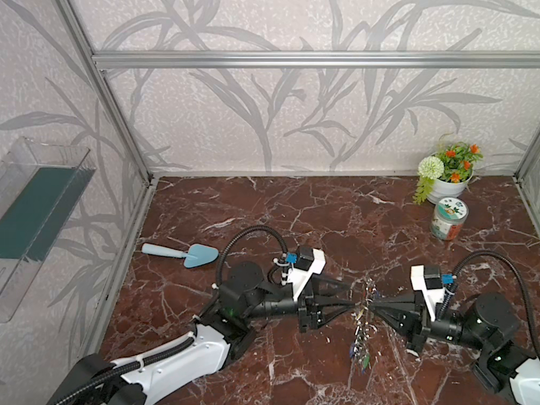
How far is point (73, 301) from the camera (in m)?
0.924
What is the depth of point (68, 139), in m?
0.915
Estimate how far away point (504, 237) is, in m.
1.091
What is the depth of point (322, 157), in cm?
124.1
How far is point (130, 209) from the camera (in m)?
1.211
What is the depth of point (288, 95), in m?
1.076
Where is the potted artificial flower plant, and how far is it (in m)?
(446, 173), 1.066 m
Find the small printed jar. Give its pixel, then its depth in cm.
(449, 214), 103.6 cm
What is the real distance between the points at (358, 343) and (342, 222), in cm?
44.4
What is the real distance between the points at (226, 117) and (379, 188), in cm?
50.3
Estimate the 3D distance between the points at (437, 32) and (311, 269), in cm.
67.0
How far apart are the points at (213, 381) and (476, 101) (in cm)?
97.4
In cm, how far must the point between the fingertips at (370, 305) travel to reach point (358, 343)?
8.9
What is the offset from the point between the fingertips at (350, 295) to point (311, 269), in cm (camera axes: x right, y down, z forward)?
-7.1, -5.7, -6.3
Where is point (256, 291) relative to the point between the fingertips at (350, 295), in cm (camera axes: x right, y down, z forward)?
-15.8, -2.6, -8.9
